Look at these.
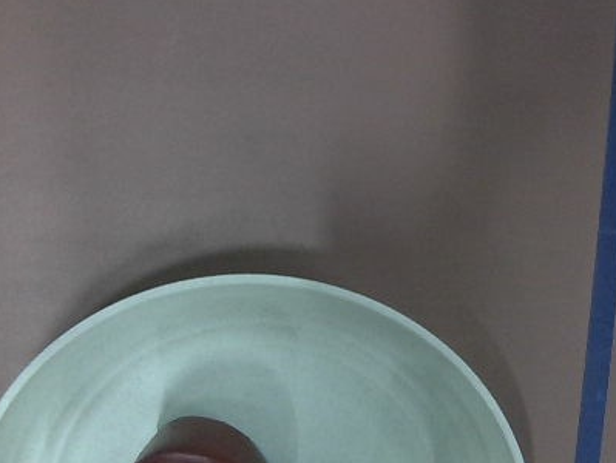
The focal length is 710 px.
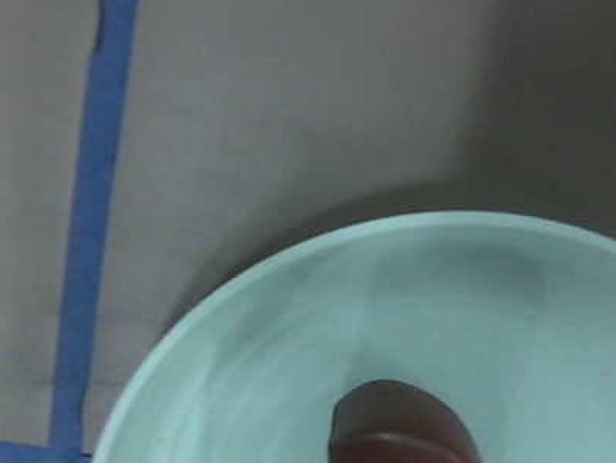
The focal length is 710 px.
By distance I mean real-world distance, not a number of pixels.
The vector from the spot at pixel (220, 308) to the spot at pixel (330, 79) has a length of 65 millimeters.
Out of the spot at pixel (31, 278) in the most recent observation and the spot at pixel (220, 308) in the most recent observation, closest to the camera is the spot at pixel (220, 308) in the most recent observation.
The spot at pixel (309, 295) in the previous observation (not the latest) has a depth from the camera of 239 millimeters.
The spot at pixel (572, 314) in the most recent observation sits 193 millimeters from the camera.
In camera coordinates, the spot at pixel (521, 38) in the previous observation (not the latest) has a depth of 246 millimeters.
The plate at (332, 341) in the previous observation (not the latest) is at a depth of 258 millimeters.
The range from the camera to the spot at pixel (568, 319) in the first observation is 259 millimeters.
